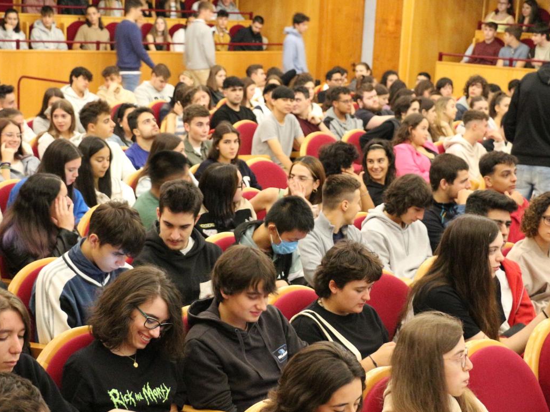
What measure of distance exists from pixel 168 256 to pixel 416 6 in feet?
34.5

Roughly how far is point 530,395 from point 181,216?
4.88 ft

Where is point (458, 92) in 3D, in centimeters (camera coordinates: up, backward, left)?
(169, -1224, -273)

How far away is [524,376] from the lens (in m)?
2.71

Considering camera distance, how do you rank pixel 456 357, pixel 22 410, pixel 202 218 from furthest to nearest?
pixel 202 218
pixel 456 357
pixel 22 410

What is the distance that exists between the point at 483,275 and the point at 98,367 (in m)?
1.42

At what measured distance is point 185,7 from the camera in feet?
45.4

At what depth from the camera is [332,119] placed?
25.2ft

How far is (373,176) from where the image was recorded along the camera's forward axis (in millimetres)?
5365

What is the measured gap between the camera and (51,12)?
11186 millimetres

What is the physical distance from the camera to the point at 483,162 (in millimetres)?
5050

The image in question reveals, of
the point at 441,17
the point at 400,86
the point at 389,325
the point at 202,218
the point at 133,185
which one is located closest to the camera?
the point at 389,325

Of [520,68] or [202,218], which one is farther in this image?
[520,68]

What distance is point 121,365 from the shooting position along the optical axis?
98.3 inches

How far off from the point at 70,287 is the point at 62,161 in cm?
147

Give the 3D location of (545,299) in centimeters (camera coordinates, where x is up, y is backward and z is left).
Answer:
(-44, -385, -126)

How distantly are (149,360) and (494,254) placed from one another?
1378 millimetres

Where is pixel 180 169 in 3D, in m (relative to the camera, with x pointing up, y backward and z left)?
(0.20, -4.44, 0.51)

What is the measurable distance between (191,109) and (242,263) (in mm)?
3524

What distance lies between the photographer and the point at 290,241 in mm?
3546

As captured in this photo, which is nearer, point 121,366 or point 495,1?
point 121,366

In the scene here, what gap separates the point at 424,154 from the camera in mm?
6130
